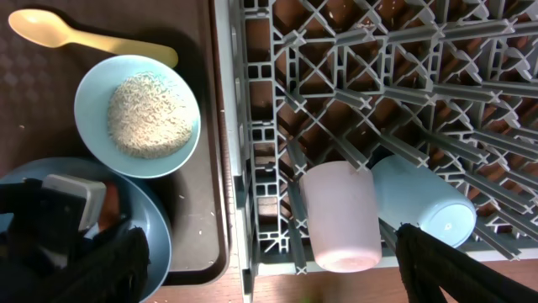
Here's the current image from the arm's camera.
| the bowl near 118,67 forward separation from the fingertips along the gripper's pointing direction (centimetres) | 19.2 |
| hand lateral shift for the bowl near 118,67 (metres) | left by 0.140 |
